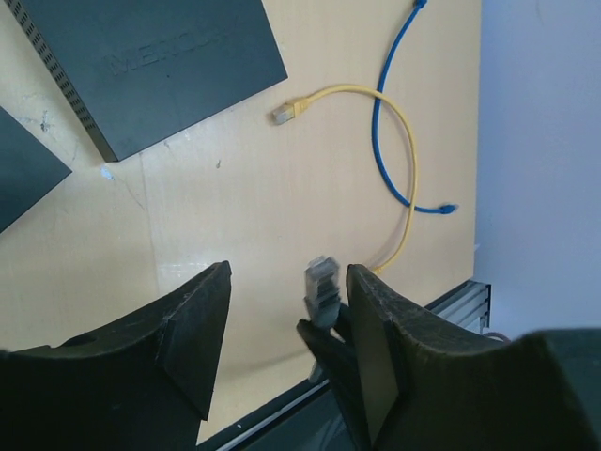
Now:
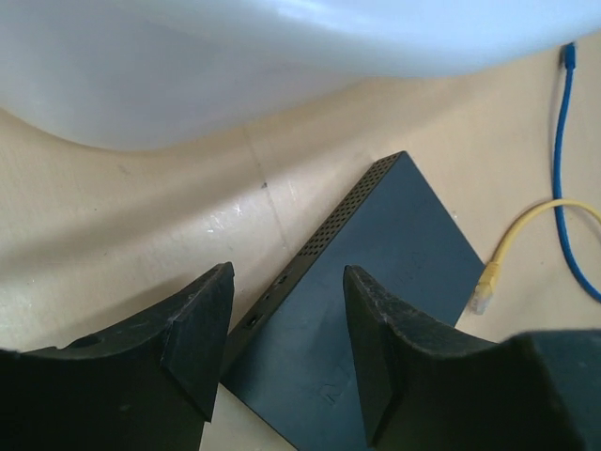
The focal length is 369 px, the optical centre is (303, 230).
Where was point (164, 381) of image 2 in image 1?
on the gripper
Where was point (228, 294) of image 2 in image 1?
on the gripper
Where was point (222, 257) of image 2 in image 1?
out of view
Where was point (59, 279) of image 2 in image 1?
out of view
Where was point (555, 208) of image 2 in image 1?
[375, 99]
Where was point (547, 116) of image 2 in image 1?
[390, 31]
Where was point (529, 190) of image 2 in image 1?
[356, 72]
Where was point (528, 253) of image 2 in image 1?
[340, 116]
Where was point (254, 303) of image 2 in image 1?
out of view
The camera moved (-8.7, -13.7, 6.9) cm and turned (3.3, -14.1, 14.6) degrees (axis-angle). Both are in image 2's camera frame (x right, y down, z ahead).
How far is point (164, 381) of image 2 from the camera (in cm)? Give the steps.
In image 1: it moves with the camera, so can't triangulate
Depth by eye ~ 7.5 cm
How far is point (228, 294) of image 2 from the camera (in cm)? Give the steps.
In image 1: it moves with the camera, so can't triangulate
Depth by eye ~ 13.5 cm
